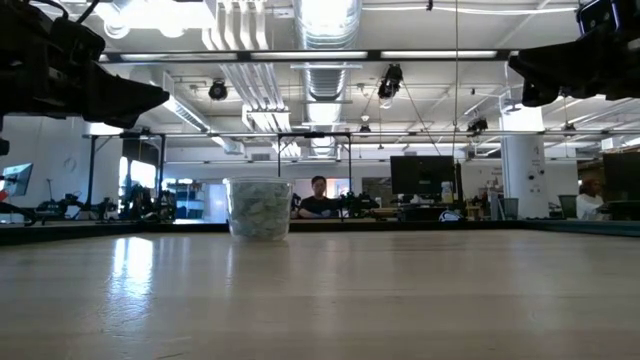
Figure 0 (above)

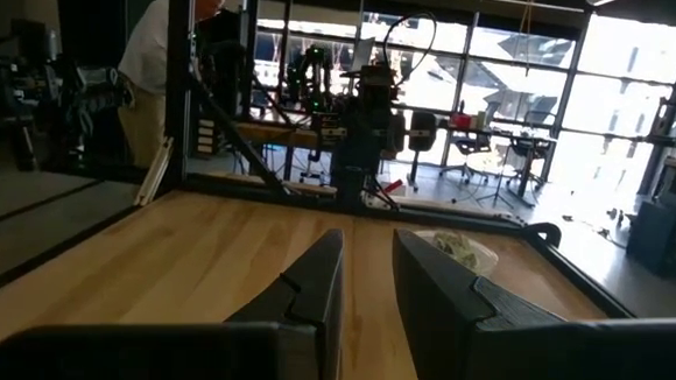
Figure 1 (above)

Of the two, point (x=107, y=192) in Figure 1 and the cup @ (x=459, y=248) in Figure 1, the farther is point (x=107, y=192) in Figure 1.
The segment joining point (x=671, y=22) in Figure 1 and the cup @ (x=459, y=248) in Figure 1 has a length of 5.3 meters.
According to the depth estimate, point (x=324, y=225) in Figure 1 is 0.7 meters from the camera.
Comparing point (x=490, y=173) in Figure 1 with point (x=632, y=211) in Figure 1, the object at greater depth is point (x=490, y=173) in Figure 1.
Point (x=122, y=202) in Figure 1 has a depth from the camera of 0.7 meters.
